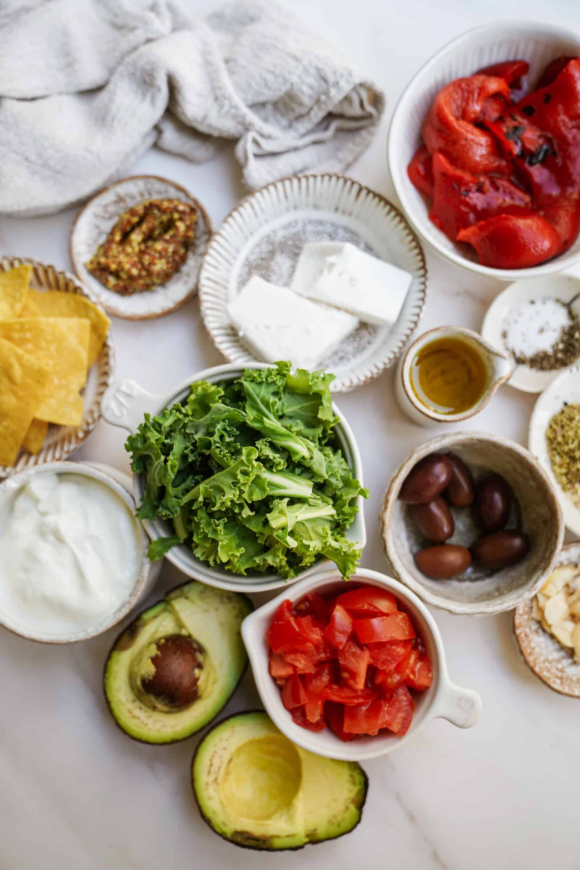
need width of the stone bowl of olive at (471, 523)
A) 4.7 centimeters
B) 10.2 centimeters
B
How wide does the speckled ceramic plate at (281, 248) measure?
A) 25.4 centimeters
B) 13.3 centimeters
B
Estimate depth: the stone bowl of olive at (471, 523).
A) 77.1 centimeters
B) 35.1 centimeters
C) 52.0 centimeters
C
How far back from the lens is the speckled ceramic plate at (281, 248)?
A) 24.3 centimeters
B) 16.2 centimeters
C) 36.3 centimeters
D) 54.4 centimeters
D
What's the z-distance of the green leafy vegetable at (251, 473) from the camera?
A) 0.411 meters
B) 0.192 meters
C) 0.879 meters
A
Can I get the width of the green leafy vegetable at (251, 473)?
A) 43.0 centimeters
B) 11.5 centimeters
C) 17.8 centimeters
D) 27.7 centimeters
B
